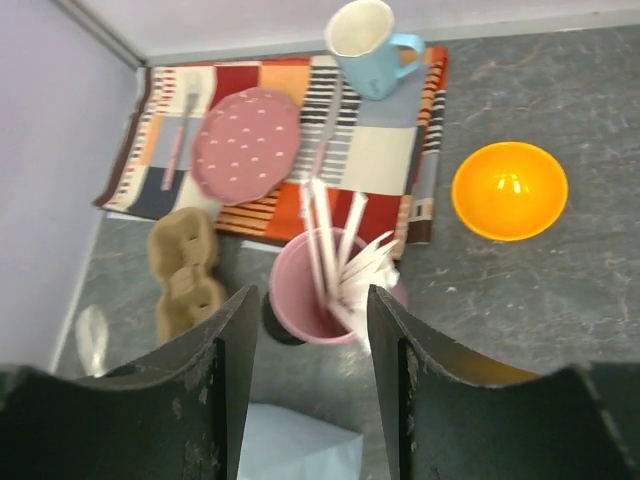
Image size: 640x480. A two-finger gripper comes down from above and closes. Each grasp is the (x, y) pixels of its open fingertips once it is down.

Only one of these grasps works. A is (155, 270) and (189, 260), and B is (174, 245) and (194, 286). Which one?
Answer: A

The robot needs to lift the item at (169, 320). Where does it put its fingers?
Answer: [[190, 264], [208, 310]]

